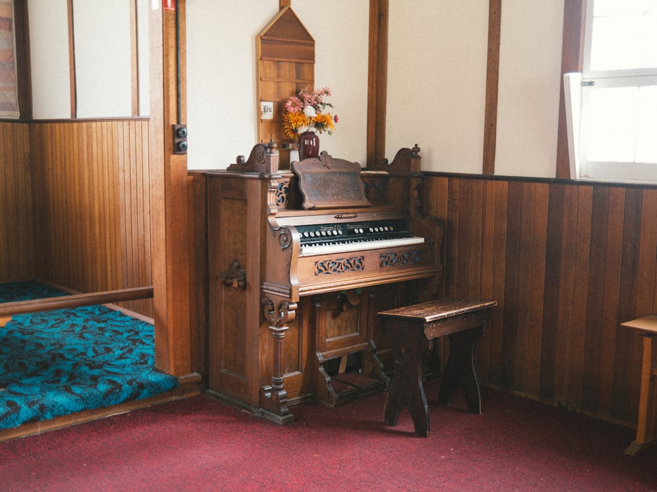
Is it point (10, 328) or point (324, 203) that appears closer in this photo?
point (324, 203)

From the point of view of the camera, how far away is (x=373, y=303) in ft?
15.5

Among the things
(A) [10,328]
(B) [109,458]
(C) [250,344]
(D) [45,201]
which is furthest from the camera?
(D) [45,201]

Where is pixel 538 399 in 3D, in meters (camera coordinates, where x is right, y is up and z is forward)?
(1.31, -0.96, 4.46)

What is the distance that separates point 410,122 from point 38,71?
3.61 metres

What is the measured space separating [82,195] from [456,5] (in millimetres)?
3380

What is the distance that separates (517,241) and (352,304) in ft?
3.63

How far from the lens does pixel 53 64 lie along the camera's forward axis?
6.23m

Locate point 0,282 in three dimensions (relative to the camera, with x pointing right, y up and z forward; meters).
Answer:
(-3.07, -0.34, 6.73)

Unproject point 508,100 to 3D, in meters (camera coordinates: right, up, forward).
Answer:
(1.13, 0.91, 4.49)

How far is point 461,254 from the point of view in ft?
15.8

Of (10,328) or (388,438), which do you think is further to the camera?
(10,328)

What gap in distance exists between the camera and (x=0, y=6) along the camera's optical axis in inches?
258

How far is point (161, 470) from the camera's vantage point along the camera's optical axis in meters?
3.42

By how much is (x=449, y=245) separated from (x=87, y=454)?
8.59 ft

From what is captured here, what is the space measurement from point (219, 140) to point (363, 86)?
1.27 m

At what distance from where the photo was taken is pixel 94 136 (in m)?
5.73

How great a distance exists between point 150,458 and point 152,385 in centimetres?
73

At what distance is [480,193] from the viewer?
4652 millimetres

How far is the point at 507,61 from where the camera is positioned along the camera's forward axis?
4473 mm

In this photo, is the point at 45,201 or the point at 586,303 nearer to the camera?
the point at 586,303

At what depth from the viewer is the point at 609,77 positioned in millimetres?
4023

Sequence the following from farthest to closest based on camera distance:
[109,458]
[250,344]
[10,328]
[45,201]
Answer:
[45,201], [10,328], [250,344], [109,458]
